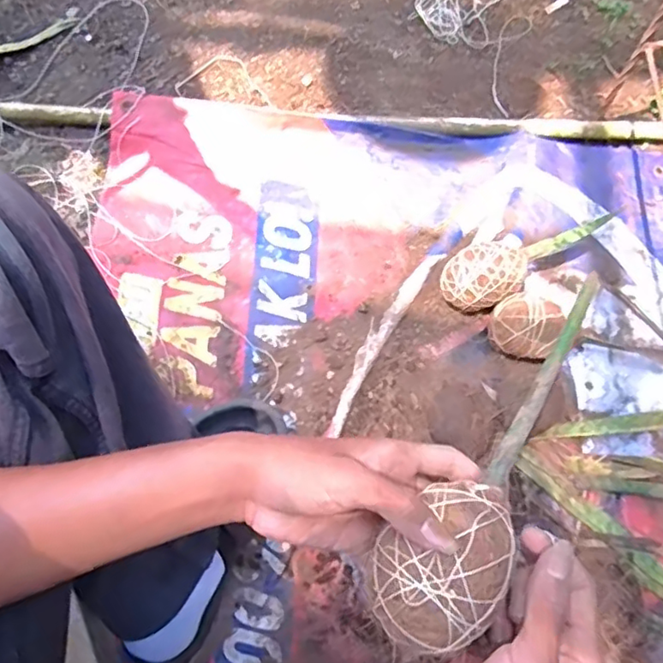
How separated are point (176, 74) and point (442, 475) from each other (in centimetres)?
71.5

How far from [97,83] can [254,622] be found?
0.719 meters

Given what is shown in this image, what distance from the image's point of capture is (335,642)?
581 mm

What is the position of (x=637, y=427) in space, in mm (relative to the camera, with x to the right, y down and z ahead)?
(335, 104, 643)

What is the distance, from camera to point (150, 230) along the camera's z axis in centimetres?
73.5

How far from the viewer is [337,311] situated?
0.695 metres

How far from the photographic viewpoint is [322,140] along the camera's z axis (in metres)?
0.759

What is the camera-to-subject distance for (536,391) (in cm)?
34.0

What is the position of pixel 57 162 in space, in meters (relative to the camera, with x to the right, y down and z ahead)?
(-0.356, -0.220, 0.766)

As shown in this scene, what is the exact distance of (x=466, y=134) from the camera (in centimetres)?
76.9

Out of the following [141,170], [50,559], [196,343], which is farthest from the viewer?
[141,170]

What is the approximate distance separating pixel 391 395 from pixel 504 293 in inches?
6.64

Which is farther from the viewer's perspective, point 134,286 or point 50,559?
point 134,286

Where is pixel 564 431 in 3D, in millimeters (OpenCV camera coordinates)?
(255, 109, 646)

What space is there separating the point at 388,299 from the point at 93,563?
464 millimetres

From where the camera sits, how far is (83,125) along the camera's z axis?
76.5 centimetres

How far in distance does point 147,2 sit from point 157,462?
2.628ft

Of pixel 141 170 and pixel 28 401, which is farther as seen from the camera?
pixel 141 170

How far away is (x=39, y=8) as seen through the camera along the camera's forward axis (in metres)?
0.865

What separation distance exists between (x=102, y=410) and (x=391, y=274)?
16.21 inches

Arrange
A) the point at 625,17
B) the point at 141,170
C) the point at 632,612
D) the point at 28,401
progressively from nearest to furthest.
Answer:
the point at 28,401 → the point at 632,612 → the point at 141,170 → the point at 625,17

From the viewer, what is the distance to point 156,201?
0.745 metres

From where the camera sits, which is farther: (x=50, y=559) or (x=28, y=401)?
(x=28, y=401)
